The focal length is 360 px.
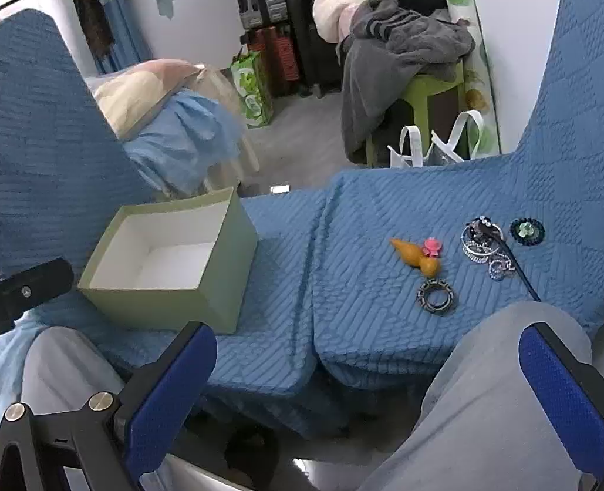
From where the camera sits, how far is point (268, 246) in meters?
0.572

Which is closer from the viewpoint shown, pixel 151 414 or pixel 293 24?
pixel 151 414

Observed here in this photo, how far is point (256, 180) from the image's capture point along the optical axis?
1425mm

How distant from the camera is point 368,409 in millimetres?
564

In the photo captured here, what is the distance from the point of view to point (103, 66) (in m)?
2.159

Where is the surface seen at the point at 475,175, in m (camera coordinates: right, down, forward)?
(0.305, -0.123, 0.575)

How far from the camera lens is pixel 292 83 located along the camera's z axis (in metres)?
1.821

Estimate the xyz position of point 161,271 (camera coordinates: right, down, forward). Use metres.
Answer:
(-0.249, 0.048, 0.603)

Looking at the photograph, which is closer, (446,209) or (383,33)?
(446,209)

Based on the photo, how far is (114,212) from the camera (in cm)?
59.0

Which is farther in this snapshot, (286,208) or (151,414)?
(286,208)

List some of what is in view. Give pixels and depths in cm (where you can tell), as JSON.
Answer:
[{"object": "round dark green brooch", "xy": [527, 231], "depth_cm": 46.6}, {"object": "orange gourd pendant", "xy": [415, 257], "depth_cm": 46.9}, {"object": "dark patterned ring", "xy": [437, 296]}]

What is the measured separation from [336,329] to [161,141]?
0.574m

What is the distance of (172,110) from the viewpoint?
810 mm

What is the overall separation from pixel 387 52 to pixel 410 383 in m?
0.768

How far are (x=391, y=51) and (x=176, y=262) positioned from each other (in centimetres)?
71.9

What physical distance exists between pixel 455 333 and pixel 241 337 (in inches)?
10.91

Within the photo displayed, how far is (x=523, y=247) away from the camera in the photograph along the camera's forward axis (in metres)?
0.455
